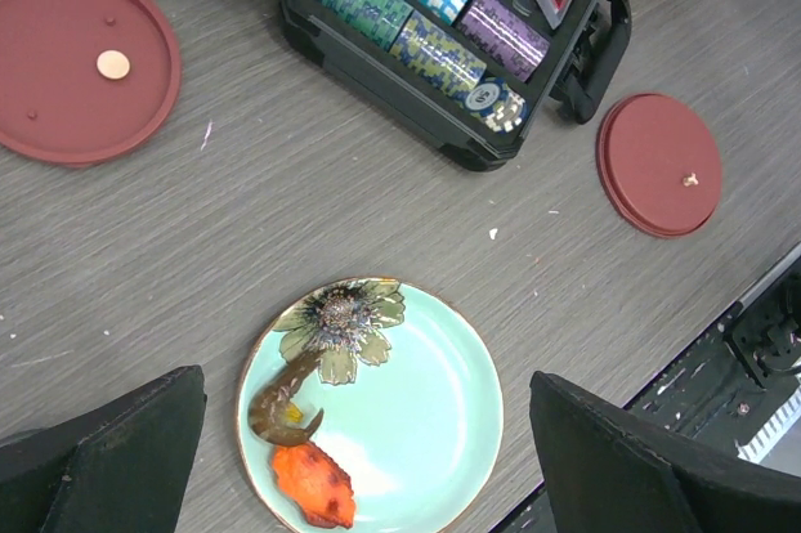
Query: What 3D move in camera directions (left/right, up/down, forward/back) takes the plate at (x=410, y=430) to the position of the top lid at (x=66, y=67)? Answer in cm.
Result: 24.1 to the left / 26.0 up / 3.8 back
Query: With the gripper camera view in mind, would the plate at (x=410, y=430) be wider than 10 centimetres? Answer yes or no.
Result: Yes
